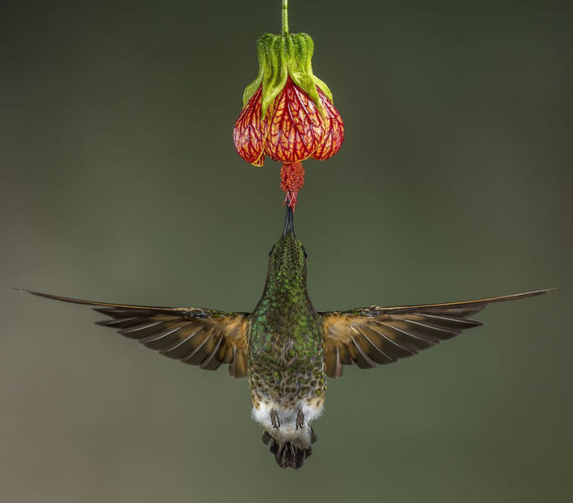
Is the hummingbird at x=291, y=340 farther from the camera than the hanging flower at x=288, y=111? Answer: yes
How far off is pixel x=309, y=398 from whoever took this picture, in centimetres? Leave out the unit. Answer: 34.8
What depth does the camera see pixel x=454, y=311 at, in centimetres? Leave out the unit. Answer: 33.1
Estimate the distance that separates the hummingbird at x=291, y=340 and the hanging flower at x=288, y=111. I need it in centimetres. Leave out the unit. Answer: 8.7
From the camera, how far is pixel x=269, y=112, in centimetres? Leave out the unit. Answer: 28.1
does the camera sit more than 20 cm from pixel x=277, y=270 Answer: yes
